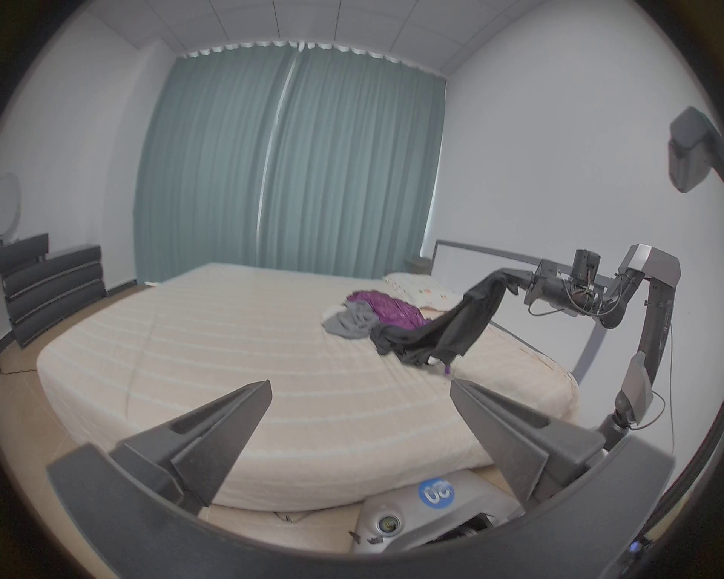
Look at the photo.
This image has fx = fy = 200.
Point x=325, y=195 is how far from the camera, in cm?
~172.7 cm.
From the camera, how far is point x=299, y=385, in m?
~0.451 m.
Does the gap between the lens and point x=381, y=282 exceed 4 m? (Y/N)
N.
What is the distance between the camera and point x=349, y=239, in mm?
~1898 mm.
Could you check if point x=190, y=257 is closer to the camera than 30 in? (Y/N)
N.
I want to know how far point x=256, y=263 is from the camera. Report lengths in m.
~1.786 m.
